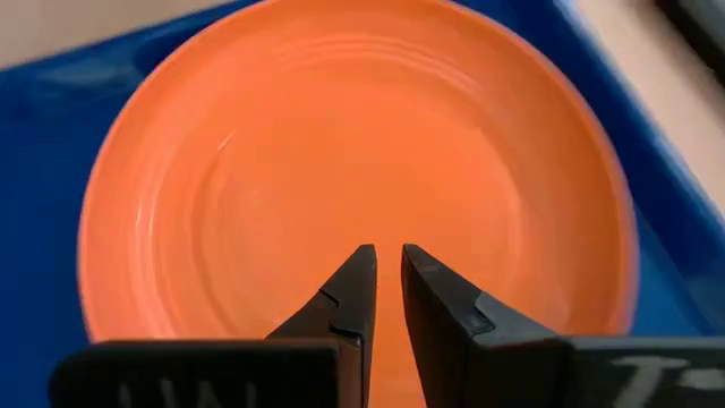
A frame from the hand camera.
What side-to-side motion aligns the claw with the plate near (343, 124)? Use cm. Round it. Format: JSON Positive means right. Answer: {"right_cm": -2}
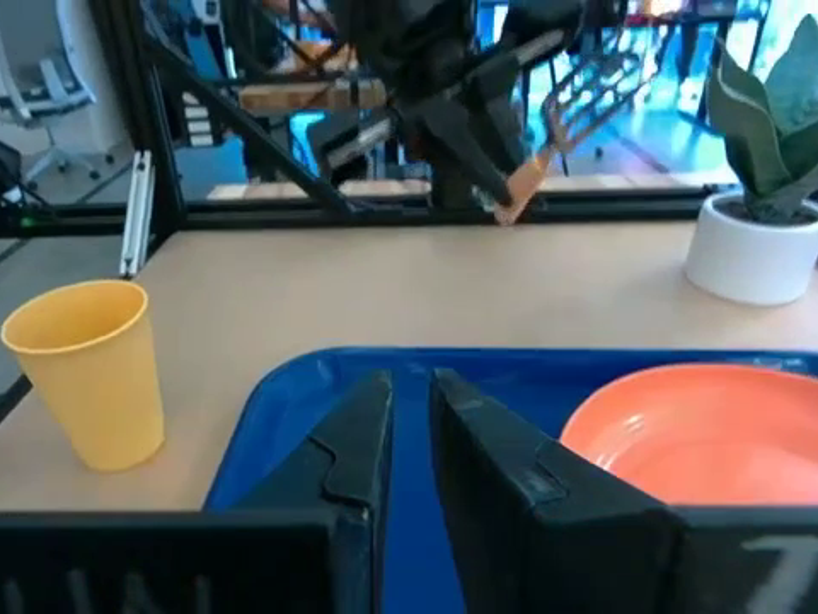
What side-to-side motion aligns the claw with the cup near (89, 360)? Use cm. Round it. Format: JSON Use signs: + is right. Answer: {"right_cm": -16}
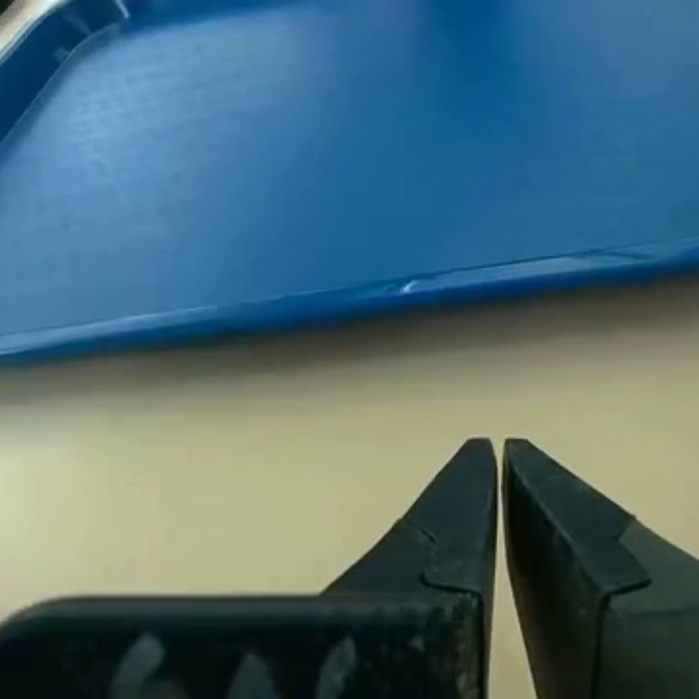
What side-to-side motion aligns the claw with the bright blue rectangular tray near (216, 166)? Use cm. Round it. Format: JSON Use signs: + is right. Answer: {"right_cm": -12}
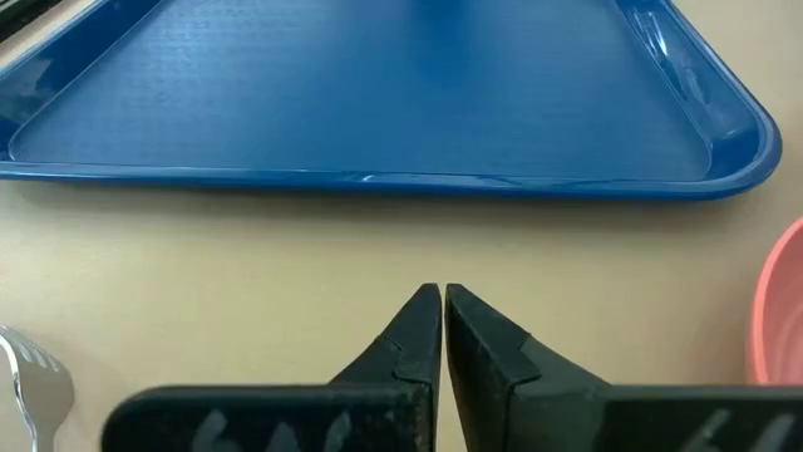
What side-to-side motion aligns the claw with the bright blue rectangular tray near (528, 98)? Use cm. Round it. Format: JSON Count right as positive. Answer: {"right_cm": 7}
